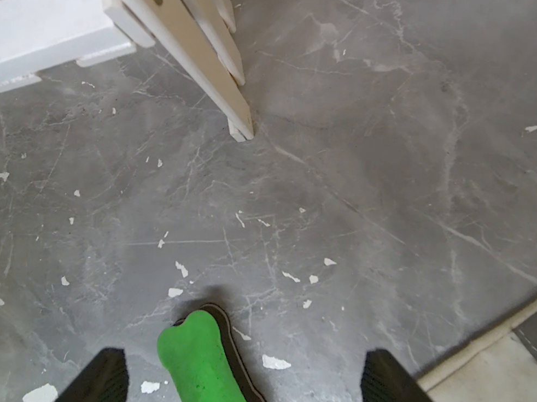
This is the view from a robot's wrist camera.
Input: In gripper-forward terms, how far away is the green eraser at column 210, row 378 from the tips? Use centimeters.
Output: ~6.6 cm.
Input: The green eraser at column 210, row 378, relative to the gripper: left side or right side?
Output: Left.
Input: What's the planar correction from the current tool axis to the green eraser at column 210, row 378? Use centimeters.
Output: 1.5 cm to the left, then 9.9 cm down.
